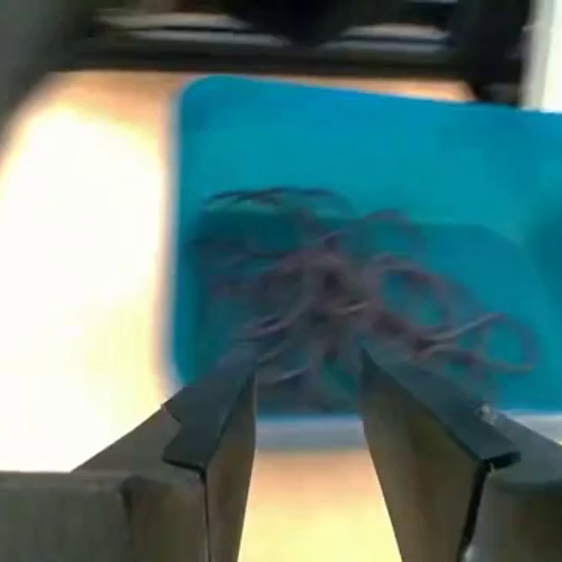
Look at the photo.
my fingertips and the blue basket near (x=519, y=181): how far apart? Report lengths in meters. about 0.179 meters
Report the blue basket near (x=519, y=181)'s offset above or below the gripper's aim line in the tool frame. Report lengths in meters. up by 0.021 meters
